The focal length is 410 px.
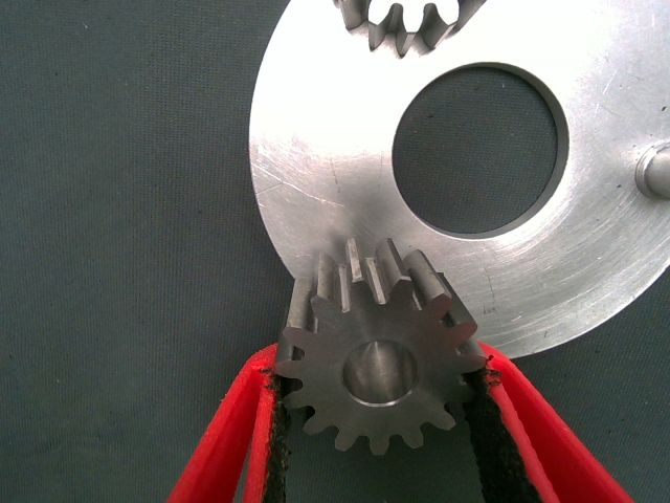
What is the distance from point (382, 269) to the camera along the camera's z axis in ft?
0.294

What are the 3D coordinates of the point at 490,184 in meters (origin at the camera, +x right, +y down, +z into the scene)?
(0.043, -0.021, 0.113)

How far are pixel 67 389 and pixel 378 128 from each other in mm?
135

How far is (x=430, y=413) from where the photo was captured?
0.084 m

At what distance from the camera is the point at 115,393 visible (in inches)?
5.43

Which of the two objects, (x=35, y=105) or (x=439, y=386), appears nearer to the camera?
(x=439, y=386)

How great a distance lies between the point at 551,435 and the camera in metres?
0.067

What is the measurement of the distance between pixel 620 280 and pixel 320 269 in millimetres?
86

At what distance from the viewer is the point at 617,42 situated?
0.319 feet

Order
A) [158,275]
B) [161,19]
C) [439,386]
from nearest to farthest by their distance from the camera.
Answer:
1. [439,386]
2. [161,19]
3. [158,275]

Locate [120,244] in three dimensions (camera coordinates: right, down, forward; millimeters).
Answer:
(-66, -4, 122)

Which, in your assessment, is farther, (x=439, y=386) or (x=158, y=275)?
(x=158, y=275)

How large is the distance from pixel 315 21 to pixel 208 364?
0.106 metres

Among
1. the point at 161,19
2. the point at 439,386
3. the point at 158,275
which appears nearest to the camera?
the point at 439,386

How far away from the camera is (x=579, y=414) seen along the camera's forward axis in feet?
0.436

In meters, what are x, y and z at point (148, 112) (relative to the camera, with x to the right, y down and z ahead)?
(-0.052, -0.041, 0.111)

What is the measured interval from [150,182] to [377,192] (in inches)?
2.59

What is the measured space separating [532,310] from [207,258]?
0.320 ft

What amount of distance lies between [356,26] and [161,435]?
5.66 inches

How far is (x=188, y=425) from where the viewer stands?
0.461 feet

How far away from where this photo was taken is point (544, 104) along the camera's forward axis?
0.107 meters

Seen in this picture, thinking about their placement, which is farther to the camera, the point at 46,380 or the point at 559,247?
the point at 46,380

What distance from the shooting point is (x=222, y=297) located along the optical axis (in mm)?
126
